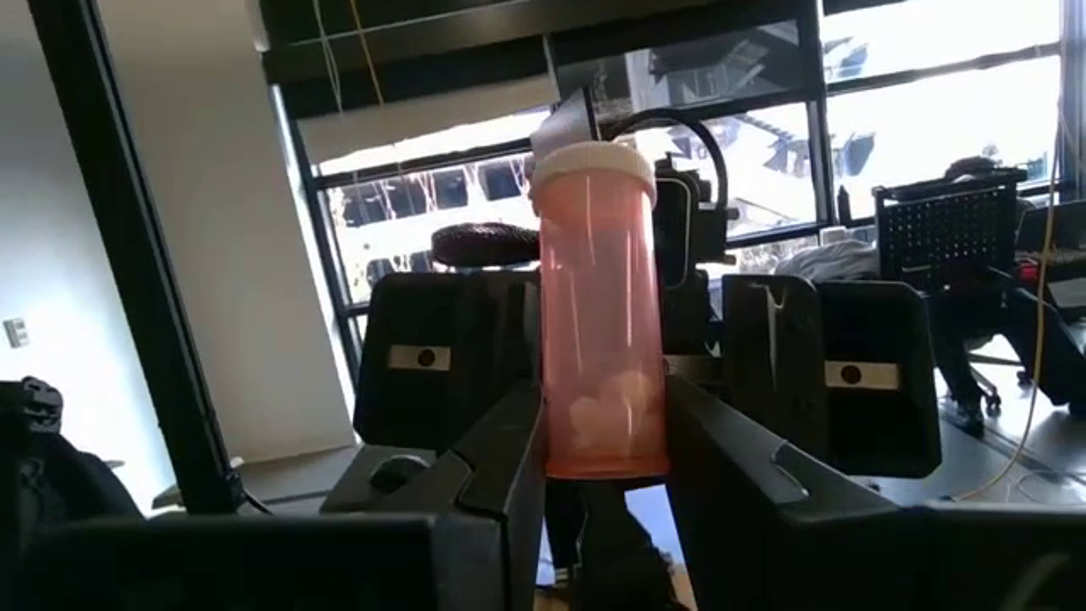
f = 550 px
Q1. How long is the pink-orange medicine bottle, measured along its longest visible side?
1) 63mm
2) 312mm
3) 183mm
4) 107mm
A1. 1

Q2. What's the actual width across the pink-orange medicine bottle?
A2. 22mm

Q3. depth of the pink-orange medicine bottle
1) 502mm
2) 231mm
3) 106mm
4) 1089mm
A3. 3

